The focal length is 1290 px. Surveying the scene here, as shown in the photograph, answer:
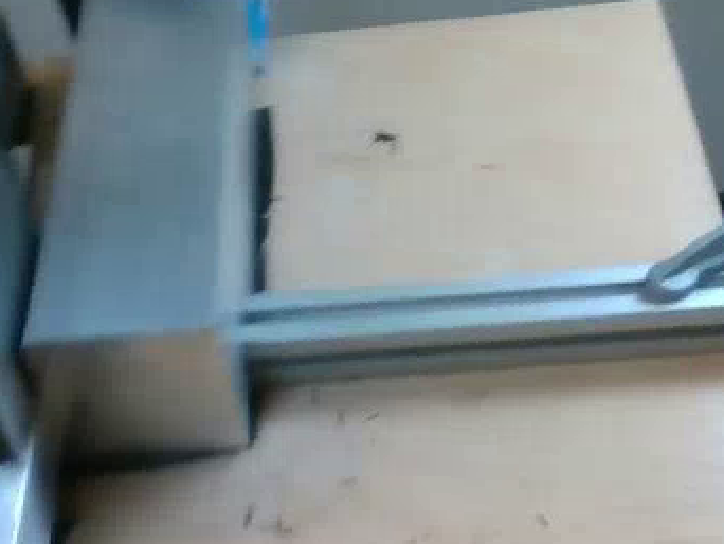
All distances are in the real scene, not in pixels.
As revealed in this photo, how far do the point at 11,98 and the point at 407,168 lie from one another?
212 mm

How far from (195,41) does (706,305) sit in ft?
0.891

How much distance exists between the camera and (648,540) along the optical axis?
50.5cm

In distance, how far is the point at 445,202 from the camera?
0.649 metres

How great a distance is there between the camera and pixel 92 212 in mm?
553

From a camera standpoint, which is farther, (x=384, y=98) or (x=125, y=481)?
(x=384, y=98)

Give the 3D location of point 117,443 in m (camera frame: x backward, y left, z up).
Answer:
(-0.550, 0.105, -0.074)

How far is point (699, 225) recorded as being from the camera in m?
0.620

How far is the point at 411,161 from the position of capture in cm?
67.2

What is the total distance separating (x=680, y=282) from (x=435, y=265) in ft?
0.387

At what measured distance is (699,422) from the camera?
542 mm

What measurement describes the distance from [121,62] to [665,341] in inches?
11.29

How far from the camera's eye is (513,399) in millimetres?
561

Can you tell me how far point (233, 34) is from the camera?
64.8 centimetres

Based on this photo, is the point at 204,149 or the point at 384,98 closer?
the point at 204,149

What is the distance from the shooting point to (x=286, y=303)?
1.861ft

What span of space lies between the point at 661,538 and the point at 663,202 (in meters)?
0.191

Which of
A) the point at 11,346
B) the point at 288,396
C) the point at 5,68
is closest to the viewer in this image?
the point at 11,346

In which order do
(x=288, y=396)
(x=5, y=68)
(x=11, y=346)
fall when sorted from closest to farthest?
(x=11, y=346)
(x=288, y=396)
(x=5, y=68)

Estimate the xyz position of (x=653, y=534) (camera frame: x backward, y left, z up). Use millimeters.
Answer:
(-507, -114, -103)

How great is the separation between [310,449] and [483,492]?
0.254 feet

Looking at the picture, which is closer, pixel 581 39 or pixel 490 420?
pixel 490 420

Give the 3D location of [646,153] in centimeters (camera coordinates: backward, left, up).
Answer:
(-65.9, -14.3, 5.9)
